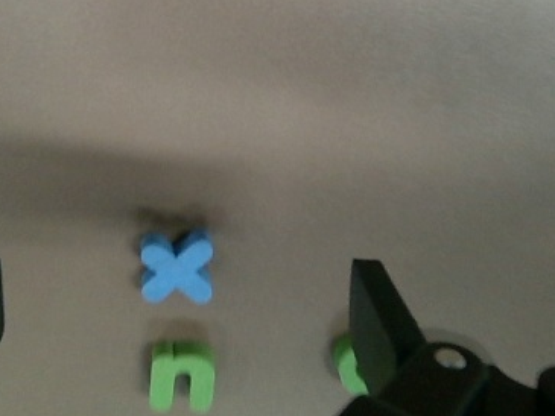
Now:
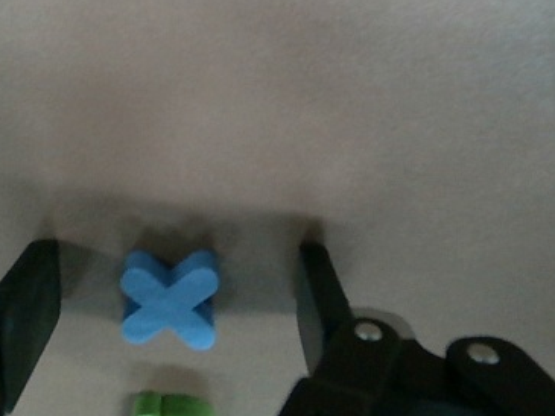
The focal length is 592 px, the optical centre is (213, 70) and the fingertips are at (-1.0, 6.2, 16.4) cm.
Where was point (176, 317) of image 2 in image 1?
[184, 280]
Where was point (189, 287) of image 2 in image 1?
[192, 256]
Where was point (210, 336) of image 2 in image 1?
[209, 292]
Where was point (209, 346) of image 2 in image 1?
[208, 301]
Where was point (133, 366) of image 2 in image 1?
[149, 321]
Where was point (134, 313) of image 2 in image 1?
[150, 279]
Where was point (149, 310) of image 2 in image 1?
[162, 276]
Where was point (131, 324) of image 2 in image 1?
[148, 287]
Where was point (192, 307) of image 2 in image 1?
[195, 270]
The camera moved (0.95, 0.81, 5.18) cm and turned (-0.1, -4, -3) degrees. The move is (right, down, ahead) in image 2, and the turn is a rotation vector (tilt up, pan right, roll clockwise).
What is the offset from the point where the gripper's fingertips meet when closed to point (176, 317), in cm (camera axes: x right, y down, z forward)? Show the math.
Match in image 1: (184, 280)
Lens distortion: small
Without the rotation = (184, 280) rotated by (0.1, 4, 3) degrees = (214, 278)
Disparity in y = 278 - 317 = -39 px
Pixels from centre = 278 - 70 = 208 px
Depth = (focal length * move down - pixels from centre * move ahead) / disparity = (592 * 0.81 - 208 * 5.18) / (-39) = (479.52 - 1077.44) / (-39) = -597.92 / (-39) = 15.3 cm
Right of the camera = (x - centre x) * depth / focal length = (176 - 213) * 15.3 / 592 = -1.0 cm
Down from the camera = (y - centre y) * depth / focal length = (317 - 70) * 15.3 / 592 = 6.4 cm
Offset = (right, down, depth) - fingertips = (-1.0, 6.4, 15.3) - (-1.0, 6.2, 16.4) = (0.0, 0.2, -1.1) cm
Would the fingertips close on that exact spot? yes
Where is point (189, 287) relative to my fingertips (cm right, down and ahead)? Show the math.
Match in image 1: (192, 256)
Lens distortion: small
Without the rotation = (192, 256) rotated by (0.1, 4, 3) degrees = (224, 254)
Disparity in x = 224 - 189 = 35 px
Pixels from centre = 224 - 213 = 11 px
Depth = (focal length * move right - pixels from centre * move ahead) / disparity = (592 * 0.95 - 11 * 5.18) / 35 = (562.4 - 56.98) / 35 = 505.42 / 35 = 14.4 cm
Right of the camera = (x - centre x) * depth / focal length = (189 - 213) * 14.4 / 592 = -0.6 cm
Down from the camera = (y - centre y) * depth / focal length = (287 - 70) * 14.4 / 592 = 5.3 cm
Offset = (right, down, depth) - fingertips = (-0.6, 5.3, 14.4) - (-1.0, 6.2, 16.4) = (0.4, -0.9, -2.0) cm
Would the fingertips close on that exact spot? maybe
